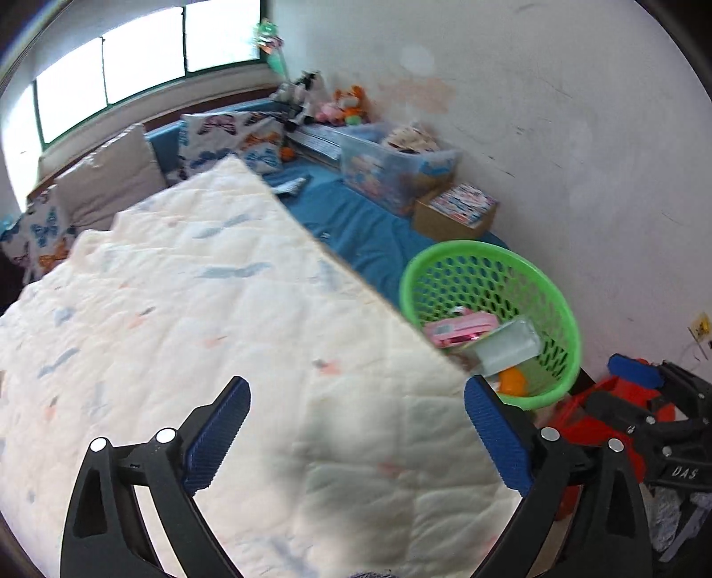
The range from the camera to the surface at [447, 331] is 42 cm.
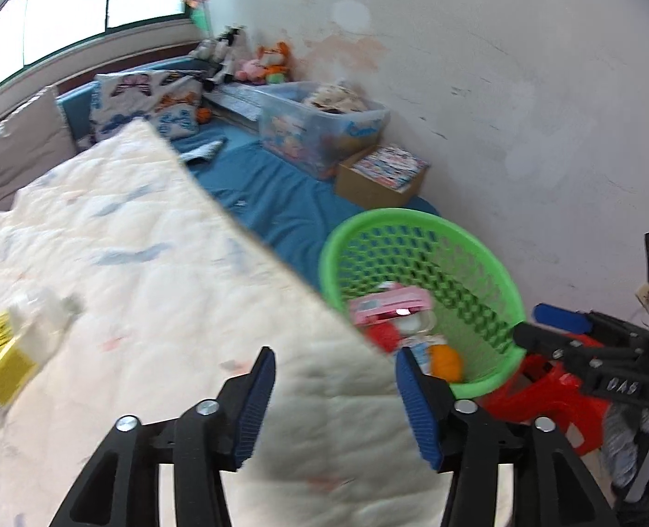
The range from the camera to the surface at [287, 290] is 23 cm.
